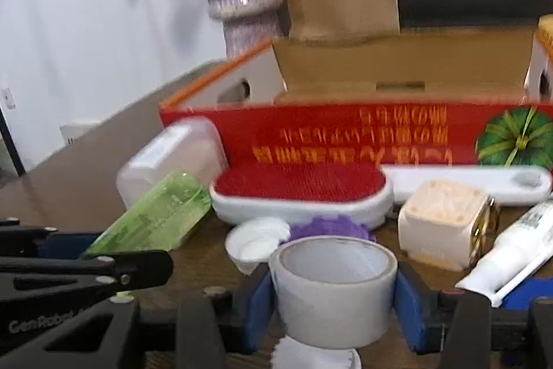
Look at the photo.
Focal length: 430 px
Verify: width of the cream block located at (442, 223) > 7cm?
no
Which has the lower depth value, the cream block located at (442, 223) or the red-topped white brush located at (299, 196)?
the cream block
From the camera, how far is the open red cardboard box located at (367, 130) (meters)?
0.294m
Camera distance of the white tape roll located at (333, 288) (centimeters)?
11.2cm
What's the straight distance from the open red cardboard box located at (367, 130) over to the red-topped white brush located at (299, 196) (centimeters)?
6.6cm
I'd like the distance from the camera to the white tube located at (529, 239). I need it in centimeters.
20.5cm
